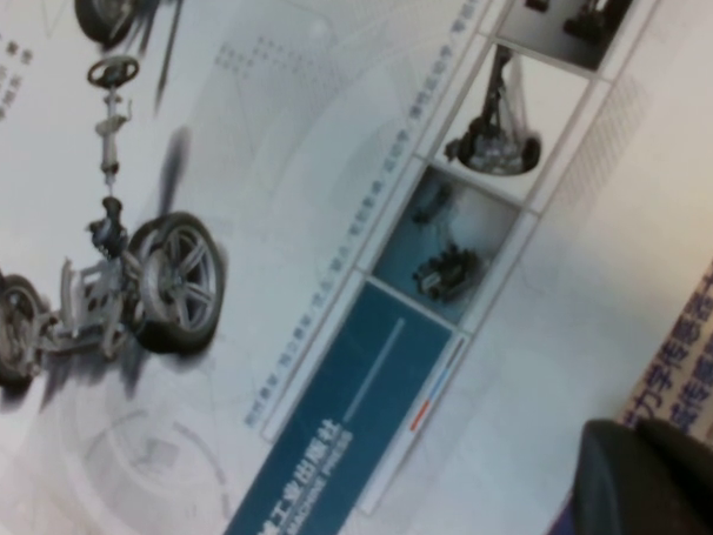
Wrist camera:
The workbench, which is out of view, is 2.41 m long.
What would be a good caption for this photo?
A tilted, blurry close-up of a printed surface with Chinese text and pictures of vehicle steering and suspension parts.

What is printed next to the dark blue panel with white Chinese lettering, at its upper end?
A small picture of mechanical parts on a blue-grey background is next to the upper end of the panel.

What's the spatial distance between the point at (268, 279) and the spot at (628, 457)?
90 millimeters.

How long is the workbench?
2.41 m

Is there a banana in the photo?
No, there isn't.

Is the spot at (628, 457) nearer to the point the photo was taken from than the spot at (290, 31)?
Yes.

